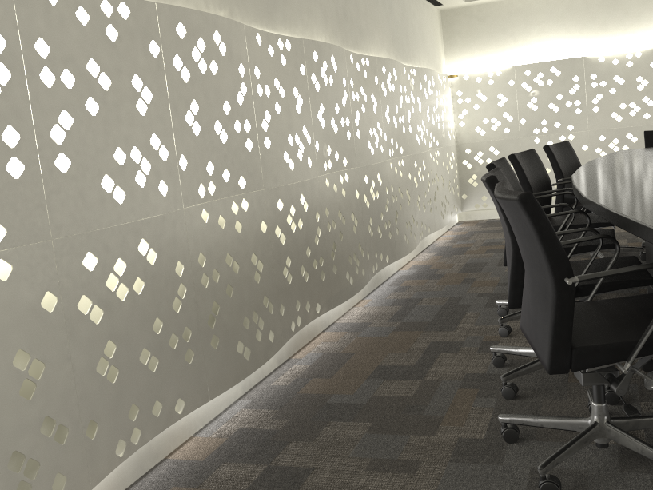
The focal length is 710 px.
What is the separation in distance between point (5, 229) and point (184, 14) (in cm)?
103

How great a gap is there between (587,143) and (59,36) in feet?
17.6

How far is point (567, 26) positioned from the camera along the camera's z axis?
6.27 metres

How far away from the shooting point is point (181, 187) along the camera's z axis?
2298 mm

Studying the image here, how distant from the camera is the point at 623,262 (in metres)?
2.46

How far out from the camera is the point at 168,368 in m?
2.20

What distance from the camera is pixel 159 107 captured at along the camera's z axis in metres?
2.20

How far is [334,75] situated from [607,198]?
1.85 meters

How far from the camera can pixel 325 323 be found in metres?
3.55

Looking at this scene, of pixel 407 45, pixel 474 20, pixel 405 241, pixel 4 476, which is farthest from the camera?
pixel 474 20

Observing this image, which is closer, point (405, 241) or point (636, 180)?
point (636, 180)

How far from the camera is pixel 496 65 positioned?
6.55 meters

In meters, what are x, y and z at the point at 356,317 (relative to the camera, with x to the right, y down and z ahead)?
(0.15, 0.38, 3.69)

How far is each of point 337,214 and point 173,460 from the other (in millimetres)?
1723

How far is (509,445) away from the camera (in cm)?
205

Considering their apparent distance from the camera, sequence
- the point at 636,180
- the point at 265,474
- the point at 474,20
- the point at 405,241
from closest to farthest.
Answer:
the point at 265,474 < the point at 636,180 < the point at 405,241 < the point at 474,20

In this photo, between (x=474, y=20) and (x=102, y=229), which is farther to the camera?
(x=474, y=20)

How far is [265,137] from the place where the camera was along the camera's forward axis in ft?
9.44

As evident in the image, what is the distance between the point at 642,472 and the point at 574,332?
15.9 inches

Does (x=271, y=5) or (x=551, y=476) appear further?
(x=271, y=5)

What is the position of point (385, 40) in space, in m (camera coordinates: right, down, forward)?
(0.41, -1.41, 4.83)

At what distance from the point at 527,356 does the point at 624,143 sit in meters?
4.20

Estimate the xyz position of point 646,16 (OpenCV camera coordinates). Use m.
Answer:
(2.77, -1.98, 6.04)
